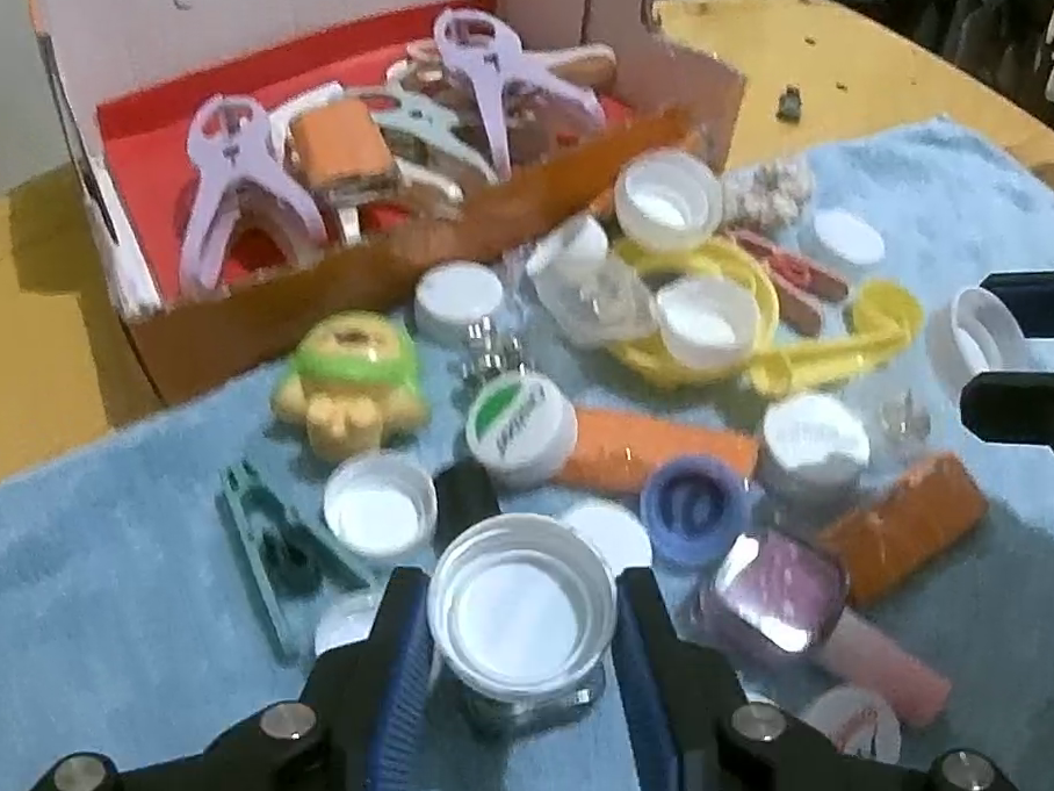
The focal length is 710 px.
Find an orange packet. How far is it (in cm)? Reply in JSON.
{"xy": [935, 505], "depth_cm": 20.1}
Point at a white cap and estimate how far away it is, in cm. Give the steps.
Position in the image: (380, 501)
Opposite edges: (323, 505), (437, 505)
Span in the image = 437 - 323 = 114 px
Real span ≈ 3.2 cm
Depth = focal length * real span / span in the image = 710 * 3.2 / 114 = 19.9 cm
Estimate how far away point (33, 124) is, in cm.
93.2
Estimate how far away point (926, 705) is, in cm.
15.8
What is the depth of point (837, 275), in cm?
26.3
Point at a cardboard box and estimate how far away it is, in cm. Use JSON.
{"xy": [142, 34], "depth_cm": 29.1}
